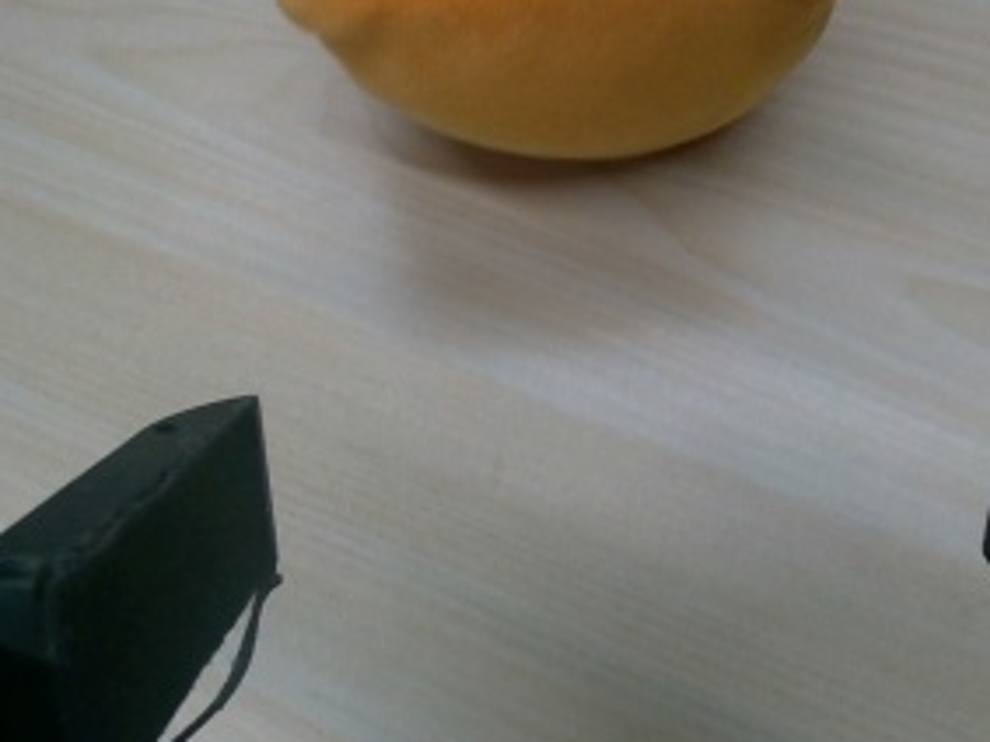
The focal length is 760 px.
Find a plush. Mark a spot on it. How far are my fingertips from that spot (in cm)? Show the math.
Where the fingertips would meet: at (621, 429), depth ≈ 11.2 cm
Plush: at (561, 54), depth ≈ 15.5 cm
Ahead = object depth - fingertip depth = 15.5 - 11.2 = 4.3 cm
Right of the fingertips ≈ -0.9 cm
Down from the fingertips ≈ -7.4 cm
Straight-line distance = √(ahead² + right² + down²) = √(4.3² + (-0.9)² + (-7.4)²) = 8.6 cm
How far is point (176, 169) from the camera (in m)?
0.211
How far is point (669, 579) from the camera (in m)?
0.162
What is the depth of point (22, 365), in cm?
18.5
